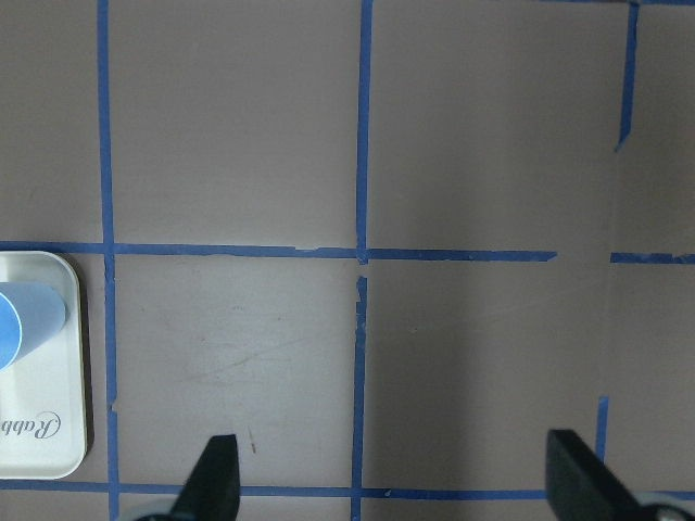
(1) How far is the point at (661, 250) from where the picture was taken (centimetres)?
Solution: around 47.9 cm
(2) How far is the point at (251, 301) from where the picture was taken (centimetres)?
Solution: around 48.2 cm
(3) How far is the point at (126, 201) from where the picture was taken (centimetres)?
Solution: around 47.2 cm
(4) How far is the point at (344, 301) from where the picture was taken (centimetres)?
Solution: around 48.2 cm
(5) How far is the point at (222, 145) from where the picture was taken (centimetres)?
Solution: around 46.7 cm
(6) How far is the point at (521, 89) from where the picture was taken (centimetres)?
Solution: around 46.3 cm
